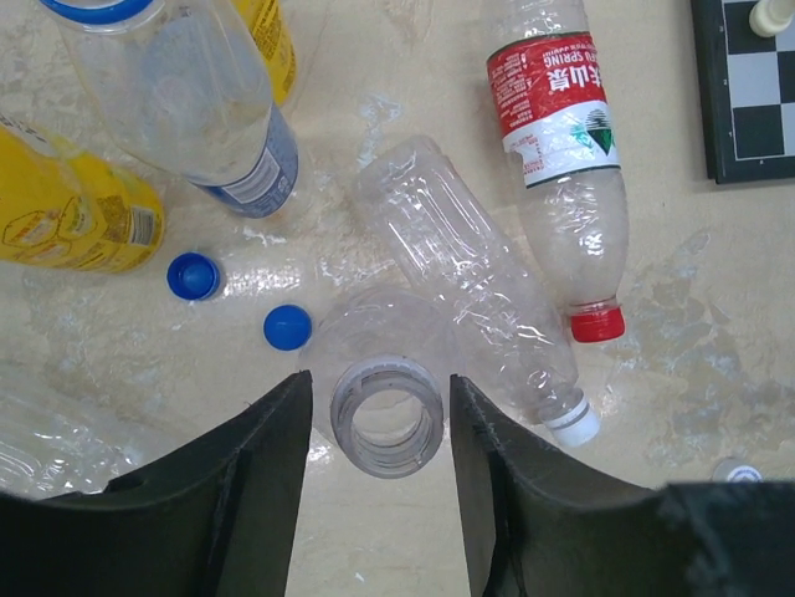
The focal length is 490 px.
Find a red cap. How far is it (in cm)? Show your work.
Pixel: (598, 326)
Edge pixels: (571, 331), (624, 321)
Apparent size = sqrt((624 - 571)**2 + (331 - 321)**2) = 54 px
True size ~ 3.2 cm
Distance from the camera = focal length * true size / apparent size = 490 * 3.2 / 54 = 29.0 cm
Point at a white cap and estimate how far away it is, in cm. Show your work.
Pixel: (578, 425)
Edge pixels: (556, 439), (595, 412)
Apparent size = sqrt((595 - 556)**2 + (439 - 412)**2) = 47 px
True size ~ 2.9 cm
Distance from the camera = focal length * true size / apparent size = 490 * 2.9 / 47 = 30.2 cm
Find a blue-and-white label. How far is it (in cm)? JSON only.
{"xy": [255, 195], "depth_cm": 21.5}
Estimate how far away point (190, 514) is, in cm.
6.2
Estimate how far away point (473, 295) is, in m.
0.28
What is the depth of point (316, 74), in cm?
32.4
